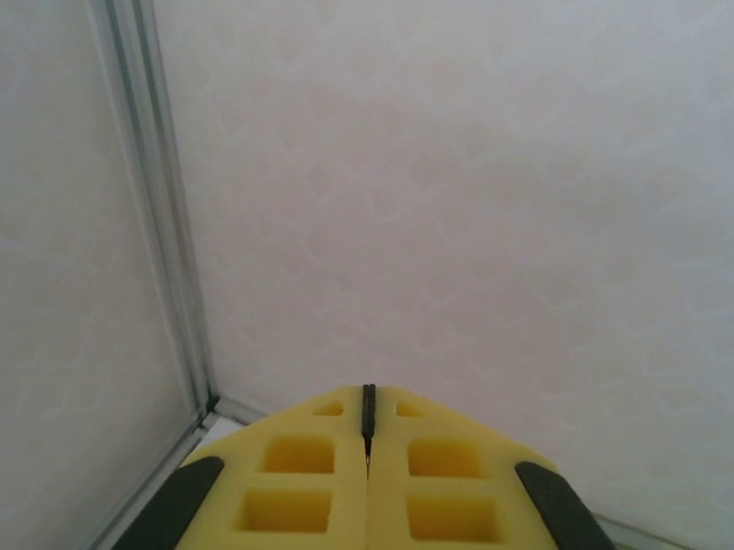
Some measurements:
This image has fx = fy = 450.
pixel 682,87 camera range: 26 centimeters.
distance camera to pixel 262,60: 36 centimeters.
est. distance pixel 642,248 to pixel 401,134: 20 centimeters.
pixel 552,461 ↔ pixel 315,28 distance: 49 centimeters.
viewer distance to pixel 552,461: 49 centimeters.
